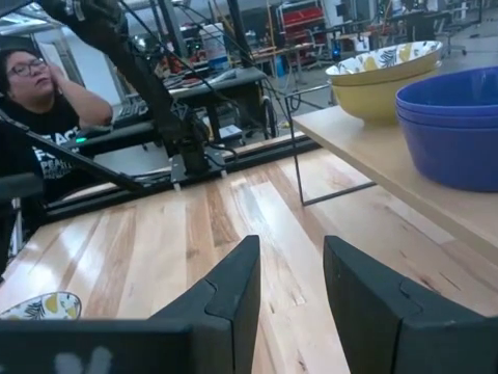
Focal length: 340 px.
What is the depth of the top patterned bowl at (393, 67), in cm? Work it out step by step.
Real size ≈ 10.6 cm
Edge pixels: (329, 77), (439, 53)
Size in the image = √((439 − 329)² + (77 − 53)²) = 113 px
Distance from the camera = focal length × real size / size in the image = 340 × 10.6 / 113 = 31.9 cm
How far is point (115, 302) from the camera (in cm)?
43.6
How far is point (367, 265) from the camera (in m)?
0.081
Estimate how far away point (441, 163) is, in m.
0.217
